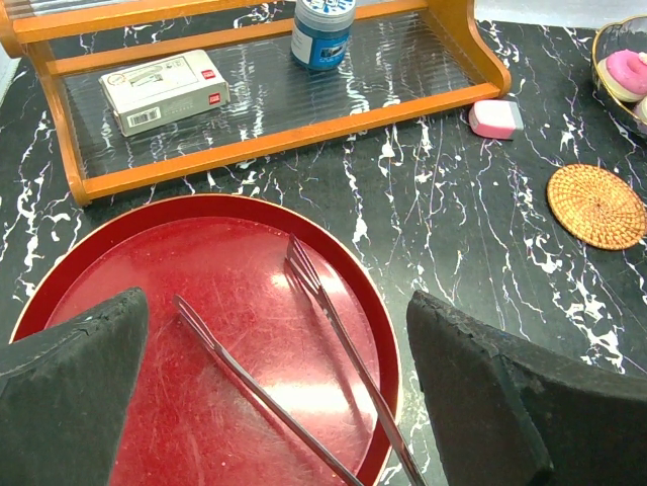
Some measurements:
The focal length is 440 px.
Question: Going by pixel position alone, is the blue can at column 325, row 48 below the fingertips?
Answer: no

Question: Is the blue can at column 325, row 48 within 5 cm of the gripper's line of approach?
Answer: no

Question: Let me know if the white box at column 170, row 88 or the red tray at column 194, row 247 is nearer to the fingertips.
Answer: the red tray

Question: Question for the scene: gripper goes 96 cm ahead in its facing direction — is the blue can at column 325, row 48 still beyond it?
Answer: no

